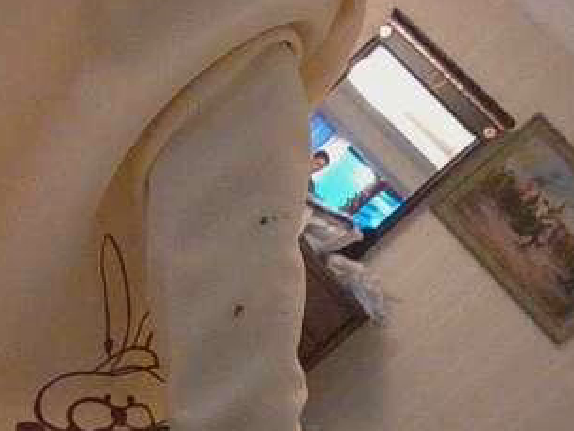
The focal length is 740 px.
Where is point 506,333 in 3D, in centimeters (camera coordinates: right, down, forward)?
(96.9, 53.2, 339.9)

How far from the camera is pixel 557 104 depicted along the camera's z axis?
3.49 metres

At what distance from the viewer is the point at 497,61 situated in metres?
3.54

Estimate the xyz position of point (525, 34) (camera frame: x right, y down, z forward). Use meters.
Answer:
(1.058, -0.803, 3.539)

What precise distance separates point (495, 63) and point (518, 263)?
91.3 centimetres

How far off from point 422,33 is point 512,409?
174.6 cm

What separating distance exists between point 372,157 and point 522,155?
2.136 feet

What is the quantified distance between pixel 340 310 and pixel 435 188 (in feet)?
2.78

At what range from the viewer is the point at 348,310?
297.7 cm

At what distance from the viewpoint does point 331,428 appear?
3373 millimetres

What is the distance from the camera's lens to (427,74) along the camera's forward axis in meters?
3.52

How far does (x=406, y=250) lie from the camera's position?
3.49 meters

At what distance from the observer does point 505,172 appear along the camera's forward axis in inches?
136.74

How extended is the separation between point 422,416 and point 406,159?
1.17 meters

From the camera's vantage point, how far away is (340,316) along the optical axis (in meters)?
2.98

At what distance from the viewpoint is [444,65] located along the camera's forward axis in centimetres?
350.8

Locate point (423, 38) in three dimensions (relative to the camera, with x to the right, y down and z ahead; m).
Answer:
(0.611, -0.800, 3.542)
